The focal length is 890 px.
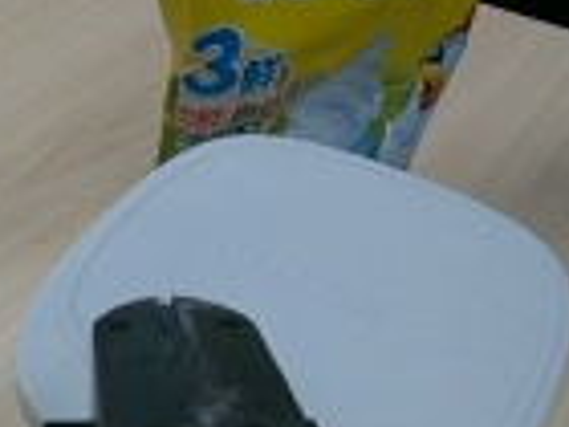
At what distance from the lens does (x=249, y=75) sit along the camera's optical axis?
0.26m

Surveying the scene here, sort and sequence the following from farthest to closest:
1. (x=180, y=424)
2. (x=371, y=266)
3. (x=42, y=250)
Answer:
(x=42, y=250) → (x=371, y=266) → (x=180, y=424)

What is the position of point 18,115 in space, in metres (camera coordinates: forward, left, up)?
(0.378, 0.116, 0.044)

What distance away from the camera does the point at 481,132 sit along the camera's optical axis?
1.363 ft

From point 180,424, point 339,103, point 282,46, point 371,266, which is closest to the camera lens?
point 180,424

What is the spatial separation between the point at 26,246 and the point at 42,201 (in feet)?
0.09

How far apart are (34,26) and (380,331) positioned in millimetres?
353

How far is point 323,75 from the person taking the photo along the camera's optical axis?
0.27m

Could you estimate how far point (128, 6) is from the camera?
1.559 ft

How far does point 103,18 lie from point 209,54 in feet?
0.76

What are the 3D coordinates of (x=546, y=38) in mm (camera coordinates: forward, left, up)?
(498, -129, 87)

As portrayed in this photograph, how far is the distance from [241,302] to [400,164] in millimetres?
162

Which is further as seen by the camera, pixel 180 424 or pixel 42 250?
pixel 42 250

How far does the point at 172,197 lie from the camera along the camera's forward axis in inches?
6.57

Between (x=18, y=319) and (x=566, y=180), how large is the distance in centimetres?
23.3

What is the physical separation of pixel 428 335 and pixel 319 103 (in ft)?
0.47

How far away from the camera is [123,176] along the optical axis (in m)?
0.35

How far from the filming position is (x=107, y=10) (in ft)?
1.53

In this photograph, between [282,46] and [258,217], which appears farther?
[282,46]

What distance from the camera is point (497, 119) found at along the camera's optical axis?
42.6 centimetres

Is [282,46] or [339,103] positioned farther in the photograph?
[339,103]

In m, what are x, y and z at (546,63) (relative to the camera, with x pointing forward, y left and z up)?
(0.476, -0.123, 0.072)

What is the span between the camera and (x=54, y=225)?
32.5 cm
